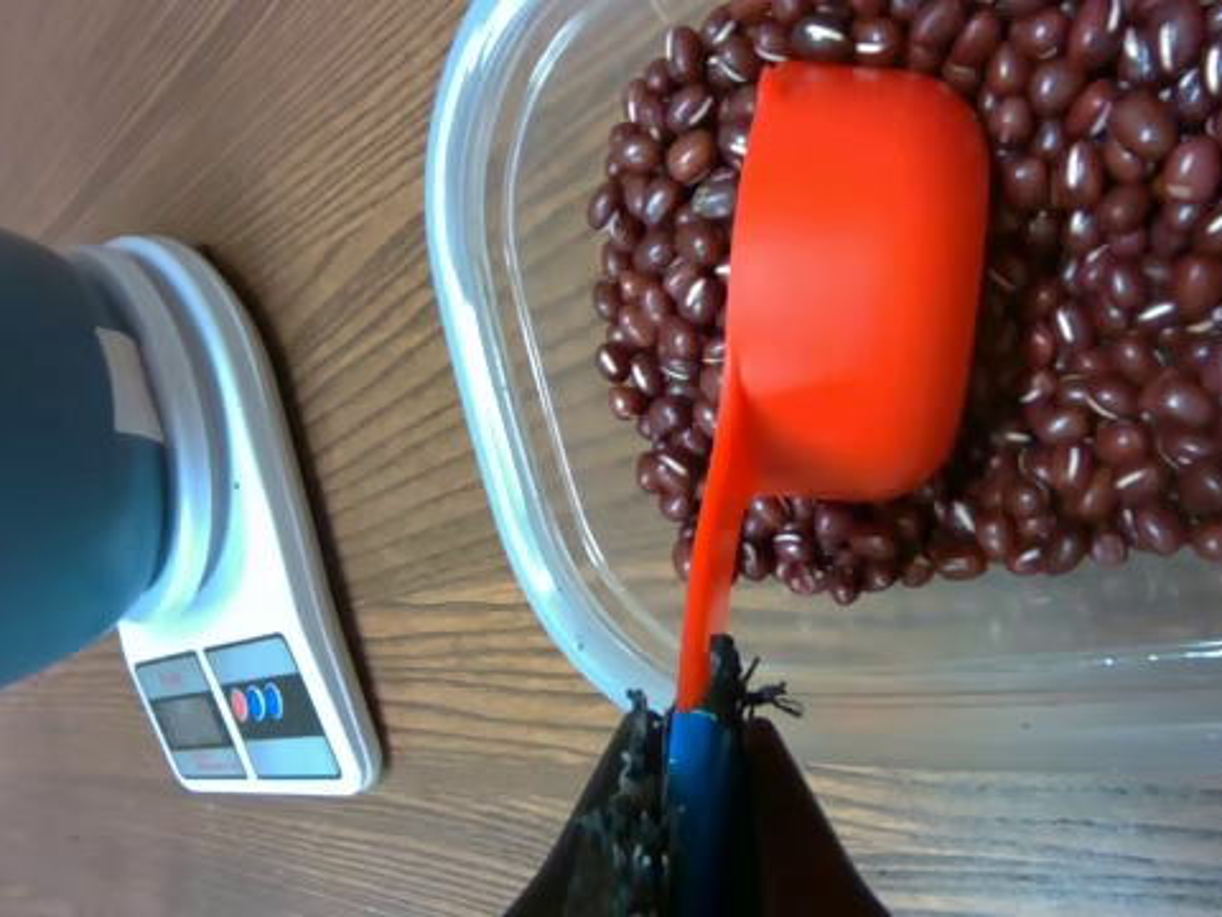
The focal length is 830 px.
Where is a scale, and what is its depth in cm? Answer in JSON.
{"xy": [230, 632], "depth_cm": 30.1}
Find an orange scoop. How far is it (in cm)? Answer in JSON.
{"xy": [859, 243], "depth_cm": 10.1}
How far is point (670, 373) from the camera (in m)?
0.137
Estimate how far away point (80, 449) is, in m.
0.238
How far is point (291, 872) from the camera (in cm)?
34.9
